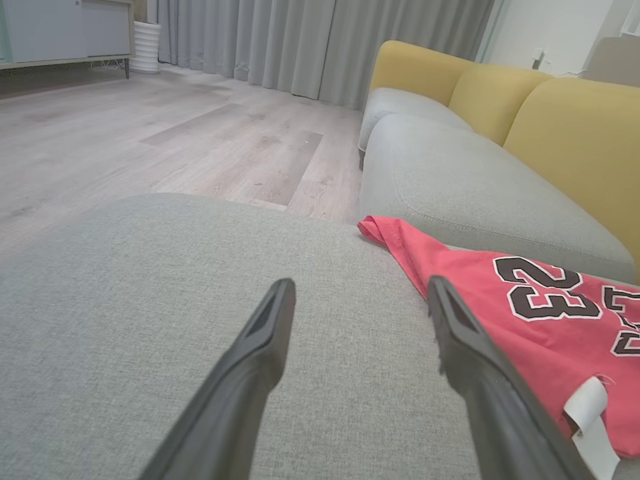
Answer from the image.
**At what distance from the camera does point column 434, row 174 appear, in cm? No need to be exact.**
78 centimetres

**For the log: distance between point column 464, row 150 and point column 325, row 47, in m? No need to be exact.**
2.99 metres

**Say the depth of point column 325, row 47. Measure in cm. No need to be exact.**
353 centimetres

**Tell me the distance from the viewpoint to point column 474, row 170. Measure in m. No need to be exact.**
0.86 metres

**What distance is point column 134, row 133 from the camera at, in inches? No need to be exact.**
68 inches

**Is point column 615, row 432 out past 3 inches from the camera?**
yes

